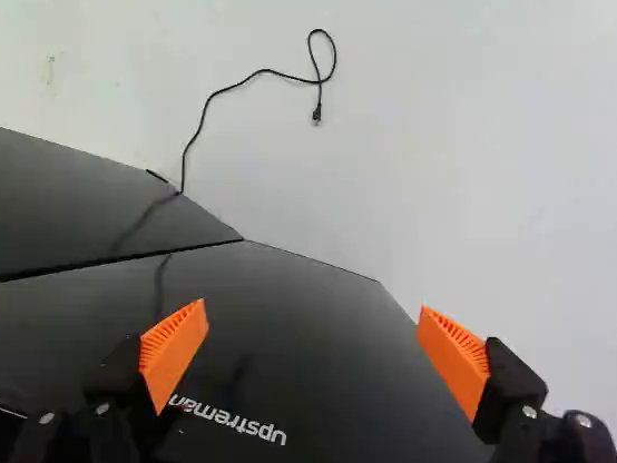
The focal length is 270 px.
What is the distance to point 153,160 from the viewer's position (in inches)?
37.56

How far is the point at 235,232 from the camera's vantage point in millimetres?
887

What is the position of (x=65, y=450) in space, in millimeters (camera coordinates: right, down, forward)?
(-92, 83, 94)

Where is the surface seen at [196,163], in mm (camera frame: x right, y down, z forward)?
(-382, -232, 938)

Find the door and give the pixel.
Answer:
[294, 341]

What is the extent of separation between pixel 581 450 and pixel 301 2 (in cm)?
114.5

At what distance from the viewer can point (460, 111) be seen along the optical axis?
852mm

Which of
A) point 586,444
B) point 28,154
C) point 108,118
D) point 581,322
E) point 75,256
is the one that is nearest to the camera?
point 586,444

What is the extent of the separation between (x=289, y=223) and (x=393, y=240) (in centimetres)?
35.3

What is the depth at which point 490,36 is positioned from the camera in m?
0.841

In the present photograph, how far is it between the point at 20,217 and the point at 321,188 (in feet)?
2.315

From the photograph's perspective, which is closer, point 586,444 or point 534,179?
point 586,444

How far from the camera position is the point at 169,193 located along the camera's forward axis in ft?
2.737

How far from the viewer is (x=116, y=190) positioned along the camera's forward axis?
587 millimetres

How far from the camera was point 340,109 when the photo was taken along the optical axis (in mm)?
887

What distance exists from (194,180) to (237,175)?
15.5 cm

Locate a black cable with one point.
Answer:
(206, 99)

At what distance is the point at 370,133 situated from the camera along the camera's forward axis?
0.879 metres

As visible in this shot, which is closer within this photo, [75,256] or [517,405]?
[517,405]
